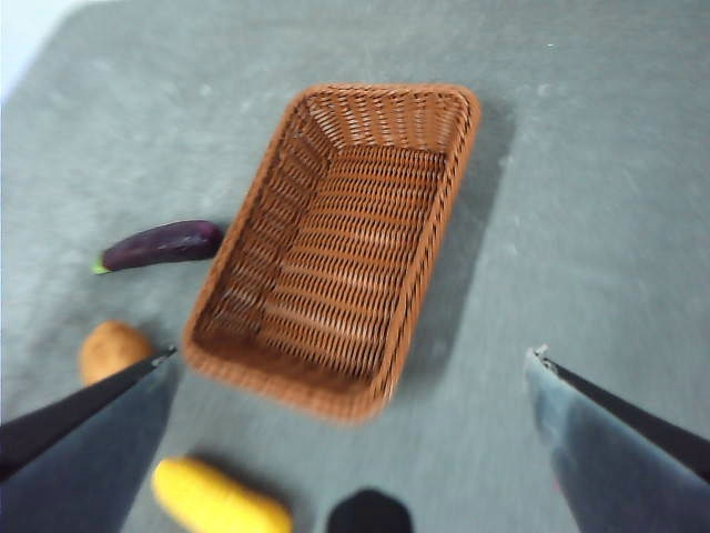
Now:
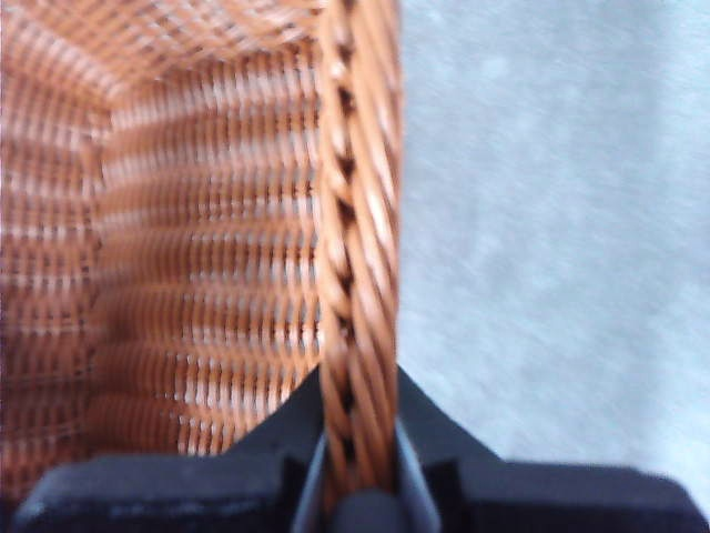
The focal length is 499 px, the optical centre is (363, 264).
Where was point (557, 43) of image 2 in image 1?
[477, 338]
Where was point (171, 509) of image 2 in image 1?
on the gripper
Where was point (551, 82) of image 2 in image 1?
[472, 361]
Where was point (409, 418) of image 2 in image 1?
on the gripper
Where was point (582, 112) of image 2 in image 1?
[488, 384]
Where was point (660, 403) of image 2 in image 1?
out of view
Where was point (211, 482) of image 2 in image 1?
on the gripper
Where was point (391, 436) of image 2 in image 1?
on the gripper
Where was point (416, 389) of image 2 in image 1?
on the gripper
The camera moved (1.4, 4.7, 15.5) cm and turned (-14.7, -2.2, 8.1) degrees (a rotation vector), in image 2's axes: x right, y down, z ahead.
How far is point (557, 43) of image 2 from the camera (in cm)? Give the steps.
In image 1: (477, 338)
Lens distortion: small
Corrected for the turn = (477, 338) rotated by (14.7, 2.2, -8.1) degrees = (498, 191)
Disparity in y = 191 − 43 = 148 px
Pixels from centre = 191 − 264 = -73 px
Depth = (focal length × move down − pixels from centre × move ahead) ÷ disparity = (499 × 4.7 − (-73) × 15.5) ÷ 148 = (2345.3 − (-1131.5)) ÷ 148 = 3476.8 ÷ 148 = 23.5 cm
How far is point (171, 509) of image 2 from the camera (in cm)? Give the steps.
In image 1: it moves with the camera, so can't triangulate
Depth ≈ 5.3 cm
